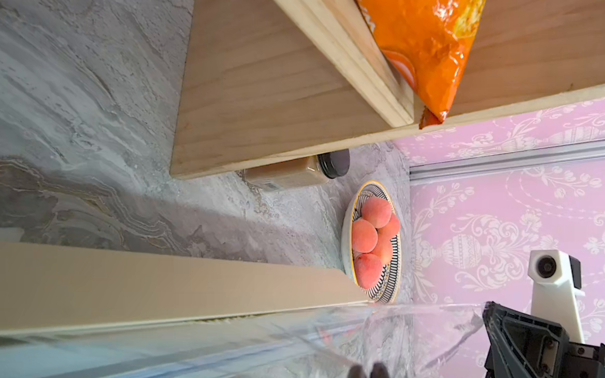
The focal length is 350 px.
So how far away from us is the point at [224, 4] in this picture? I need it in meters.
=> 0.333 meters
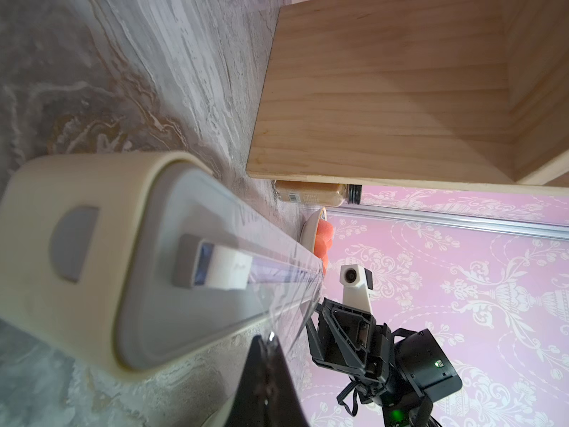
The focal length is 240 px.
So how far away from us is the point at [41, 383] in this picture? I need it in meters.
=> 0.081 meters
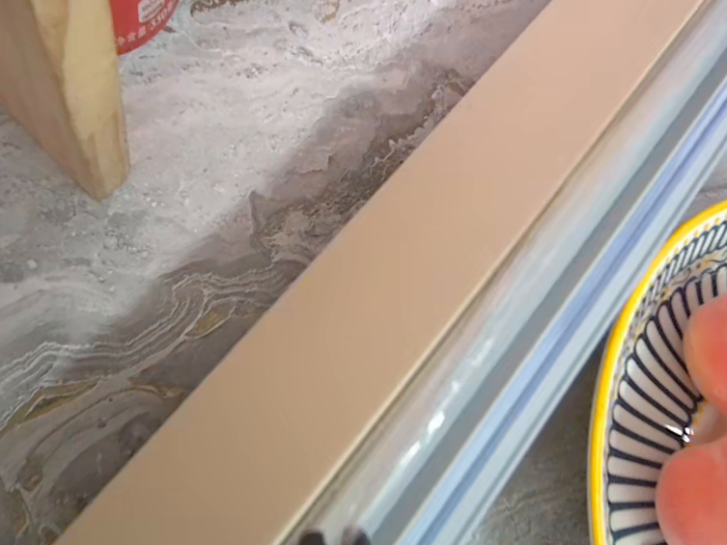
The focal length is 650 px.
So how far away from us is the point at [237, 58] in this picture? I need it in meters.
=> 0.226 meters
